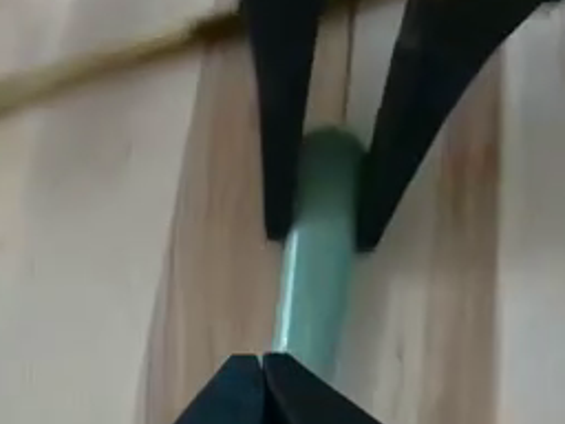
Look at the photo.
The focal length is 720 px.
Question: Quick one: depth of the surface at [153, 85]? Reply in plain English.
Answer: The range from the camera to the surface at [153, 85] is 20.6 cm.

Question: Quick one: depth of the surface at [374, 144]? Reply in plain English.
Answer: The range from the camera to the surface at [374, 144] is 17.8 cm.

Question: Quick one: depth of the surface at [250, 129]? Reply in plain English.
Answer: The range from the camera to the surface at [250, 129] is 20.2 cm.

Question: Quick one: depth of the surface at [96, 316]? Reply in plain English.
Answer: The range from the camera to the surface at [96, 316] is 17.7 cm.

Question: Quick one: depth of the surface at [530, 155]? Reply in plain English.
Answer: The range from the camera to the surface at [530, 155] is 20.3 cm.

